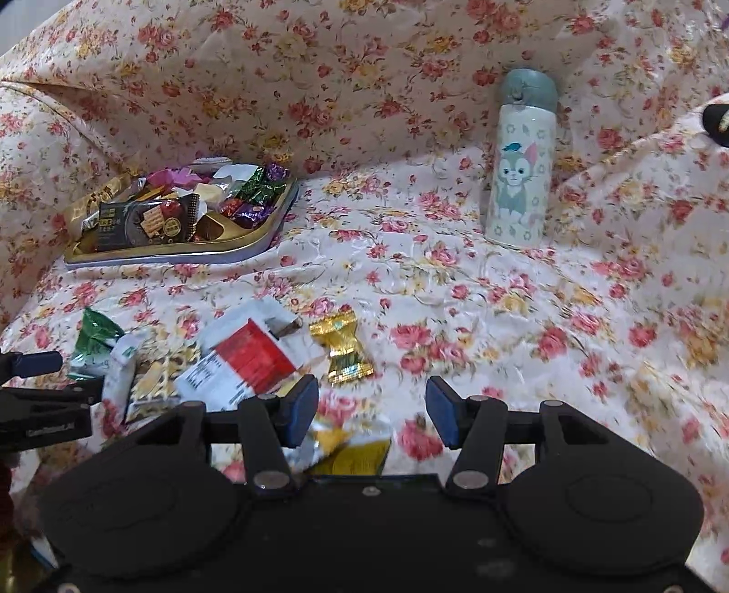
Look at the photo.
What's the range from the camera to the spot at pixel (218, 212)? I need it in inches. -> approximately 12.5 inches
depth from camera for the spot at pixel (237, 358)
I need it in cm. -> approximately 20.6 centimeters
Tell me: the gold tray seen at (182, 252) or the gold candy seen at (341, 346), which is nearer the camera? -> the gold candy
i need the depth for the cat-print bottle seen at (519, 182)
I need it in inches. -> approximately 12.1 inches
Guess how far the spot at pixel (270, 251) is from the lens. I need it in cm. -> approximately 30.4 centimeters
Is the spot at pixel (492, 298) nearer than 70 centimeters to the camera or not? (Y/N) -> Y
